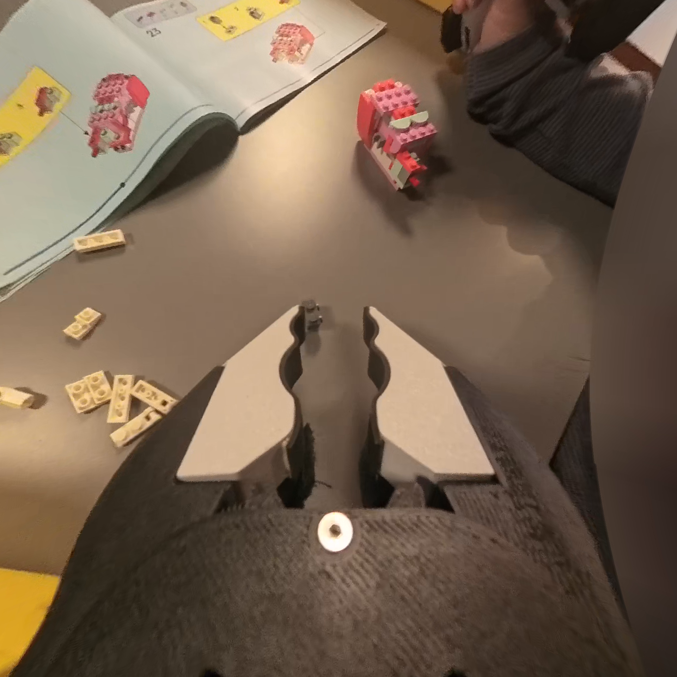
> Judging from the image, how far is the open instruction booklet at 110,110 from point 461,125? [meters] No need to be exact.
0.27 m
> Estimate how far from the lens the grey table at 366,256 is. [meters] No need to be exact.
0.20 m
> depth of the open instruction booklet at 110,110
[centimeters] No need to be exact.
17 cm
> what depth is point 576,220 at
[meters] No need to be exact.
0.25 m
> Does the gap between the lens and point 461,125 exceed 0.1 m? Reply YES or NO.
YES
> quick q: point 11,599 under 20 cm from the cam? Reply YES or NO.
YES
